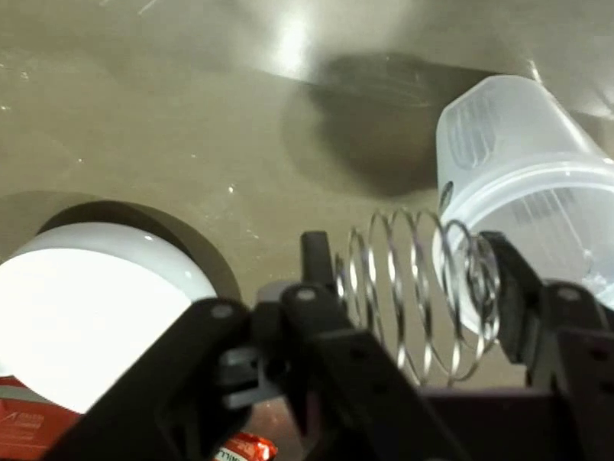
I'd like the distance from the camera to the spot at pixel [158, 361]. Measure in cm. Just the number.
10.2
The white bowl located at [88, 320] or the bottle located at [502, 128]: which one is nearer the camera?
bottle
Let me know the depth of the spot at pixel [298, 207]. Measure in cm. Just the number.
38.2
